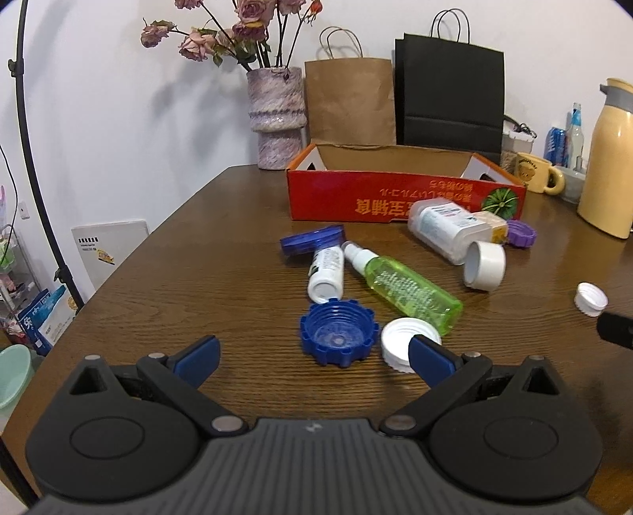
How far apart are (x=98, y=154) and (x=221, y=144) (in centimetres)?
47.0

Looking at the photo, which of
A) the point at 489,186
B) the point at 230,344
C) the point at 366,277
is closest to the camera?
the point at 230,344

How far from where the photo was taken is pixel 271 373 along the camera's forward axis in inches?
7.40

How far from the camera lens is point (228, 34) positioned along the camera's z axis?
0.498m

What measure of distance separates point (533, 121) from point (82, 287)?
6.050 ft

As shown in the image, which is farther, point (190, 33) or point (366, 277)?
point (190, 33)

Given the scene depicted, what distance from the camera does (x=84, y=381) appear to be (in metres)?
0.067

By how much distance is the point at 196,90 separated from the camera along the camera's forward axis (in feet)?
2.125

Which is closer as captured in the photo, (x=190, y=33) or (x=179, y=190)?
(x=190, y=33)

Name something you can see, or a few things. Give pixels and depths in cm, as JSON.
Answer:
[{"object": "wooden table", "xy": [190, 285], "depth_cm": 27.7}, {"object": "white cap", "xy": [396, 341], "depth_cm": 18.7}]

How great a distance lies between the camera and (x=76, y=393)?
2.40 inches

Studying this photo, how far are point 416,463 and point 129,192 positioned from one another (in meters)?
1.027

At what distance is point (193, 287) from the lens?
0.908ft

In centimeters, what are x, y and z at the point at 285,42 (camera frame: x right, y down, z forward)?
(-7.4, -54.8, 57.6)

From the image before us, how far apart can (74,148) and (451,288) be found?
1159 millimetres

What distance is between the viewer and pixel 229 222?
407 mm

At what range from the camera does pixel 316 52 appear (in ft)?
1.935

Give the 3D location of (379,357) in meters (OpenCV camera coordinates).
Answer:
(0.045, 0.065, 0.195)
